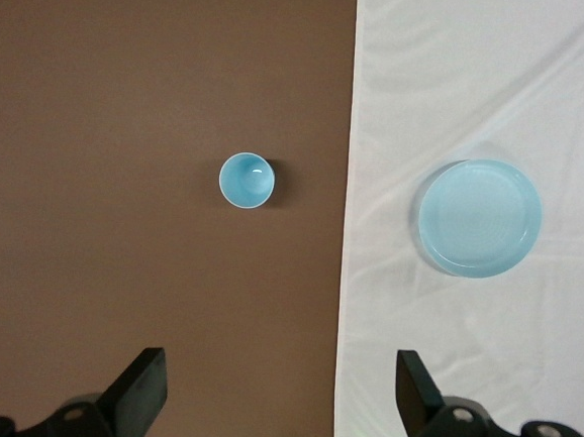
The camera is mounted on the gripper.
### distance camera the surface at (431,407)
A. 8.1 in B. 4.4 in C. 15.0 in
B. 4.4 in

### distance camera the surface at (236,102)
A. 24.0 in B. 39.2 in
A. 24.0 in

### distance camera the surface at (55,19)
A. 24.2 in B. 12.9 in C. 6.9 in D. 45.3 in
A. 24.2 in

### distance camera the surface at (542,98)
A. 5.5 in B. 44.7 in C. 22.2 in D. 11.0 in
C. 22.2 in

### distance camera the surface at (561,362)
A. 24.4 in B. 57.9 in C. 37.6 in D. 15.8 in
A. 24.4 in

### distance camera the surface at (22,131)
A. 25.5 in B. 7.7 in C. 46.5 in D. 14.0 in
A. 25.5 in

